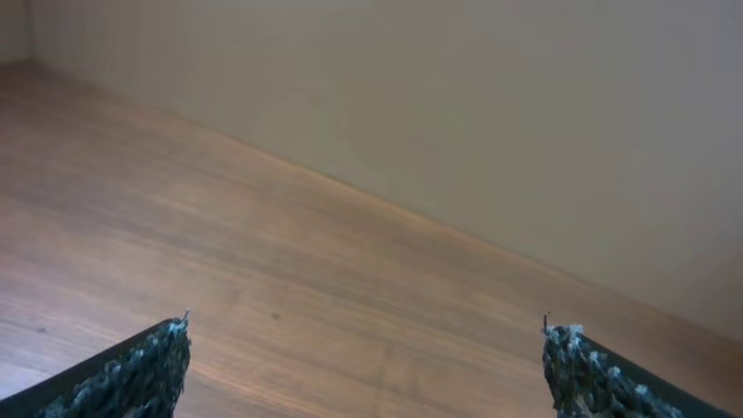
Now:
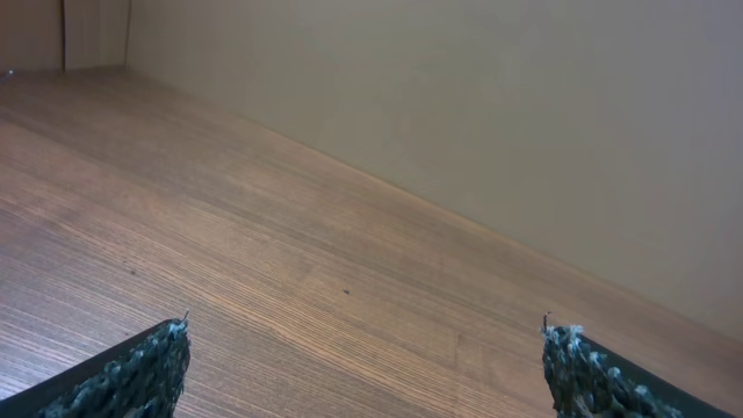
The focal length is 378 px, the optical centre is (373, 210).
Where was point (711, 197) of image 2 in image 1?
[637, 187]
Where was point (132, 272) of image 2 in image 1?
[42, 330]
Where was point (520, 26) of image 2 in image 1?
[455, 19]
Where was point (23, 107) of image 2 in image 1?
out of view
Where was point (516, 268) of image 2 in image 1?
[454, 262]
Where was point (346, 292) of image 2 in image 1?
[275, 316]
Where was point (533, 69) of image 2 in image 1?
[469, 63]
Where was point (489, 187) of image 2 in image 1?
[431, 180]
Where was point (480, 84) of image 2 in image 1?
[416, 79]
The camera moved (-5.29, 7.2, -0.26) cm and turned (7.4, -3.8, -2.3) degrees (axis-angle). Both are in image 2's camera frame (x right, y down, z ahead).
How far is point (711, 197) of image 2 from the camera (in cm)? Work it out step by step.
Match in image 1: (637, 187)
Lens distortion: small
With the camera's turn undone = (637, 187) rotated by (-7.4, 3.8, 2.3) degrees = (677, 248)
Disparity in y = 248 - 197 = 51 px
Pixels from centre = 248 - 210 = 38 px
Depth = (focal length · move down - pixels from centre · move ahead) / disparity = (378 · 7.2 - 38 · (-0.26)) / 51 = (2721.6 - (-9.88)) / 51 = 2731.48 / 51 = 53.6 cm
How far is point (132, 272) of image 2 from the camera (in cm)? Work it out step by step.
Match in image 1: (42, 330)
Lens distortion: small
With the camera's turn undone = (42, 330) rotated by (-7.4, 3.8, 2.3) degrees = (65, 365)
Disparity in y = 365 - 272 = 93 px
Pixels from centre = 365 - 210 = 155 px
Depth = (focal length · move down - pixels from centre · move ahead) / disparity = (378 · 7.2 - 155 · (-0.26)) / 93 = (2721.6 - (-40.3)) / 93 = 2761.9 / 93 = 29.7 cm
